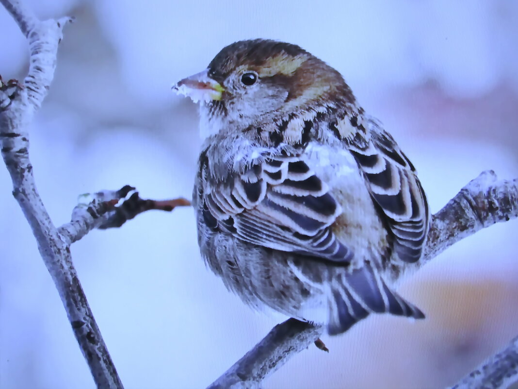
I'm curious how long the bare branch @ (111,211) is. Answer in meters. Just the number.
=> 0.040
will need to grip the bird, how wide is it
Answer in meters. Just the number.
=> 0.060
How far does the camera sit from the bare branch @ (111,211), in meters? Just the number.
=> 0.212
